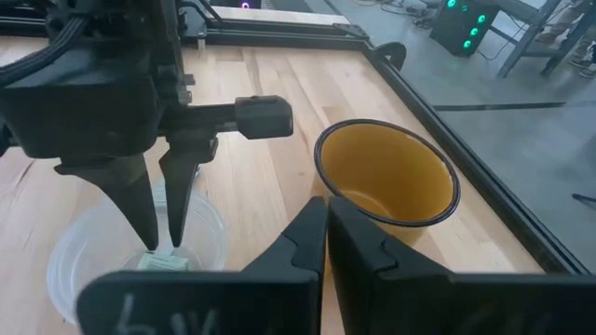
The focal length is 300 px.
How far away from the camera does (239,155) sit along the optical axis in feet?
1.135

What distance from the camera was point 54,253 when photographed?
0.181m

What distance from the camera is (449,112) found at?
234.4 cm

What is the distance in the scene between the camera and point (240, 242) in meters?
0.269

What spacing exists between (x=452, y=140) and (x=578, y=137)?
2836mm

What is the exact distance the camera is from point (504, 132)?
2255mm

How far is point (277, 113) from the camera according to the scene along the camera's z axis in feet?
0.576

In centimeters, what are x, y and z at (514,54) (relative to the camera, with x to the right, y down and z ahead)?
(213.4, -110.9, 293.4)

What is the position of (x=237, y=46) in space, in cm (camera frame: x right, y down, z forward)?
(-10.6, -21.8, 54.2)

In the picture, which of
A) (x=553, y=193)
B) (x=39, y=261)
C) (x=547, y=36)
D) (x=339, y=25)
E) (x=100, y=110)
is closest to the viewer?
(x=100, y=110)

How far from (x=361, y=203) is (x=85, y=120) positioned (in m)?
0.247

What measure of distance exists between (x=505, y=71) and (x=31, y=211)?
12.248 ft

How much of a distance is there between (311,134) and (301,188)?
0.317 ft

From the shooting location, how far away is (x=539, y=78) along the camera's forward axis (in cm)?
312.4

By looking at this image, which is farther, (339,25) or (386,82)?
(339,25)

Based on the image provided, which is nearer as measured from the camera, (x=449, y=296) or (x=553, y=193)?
(x=449, y=296)

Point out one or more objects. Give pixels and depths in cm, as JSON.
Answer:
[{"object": "amber cup", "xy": [386, 177], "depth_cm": 29.0}]

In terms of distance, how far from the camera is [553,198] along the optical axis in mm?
1794
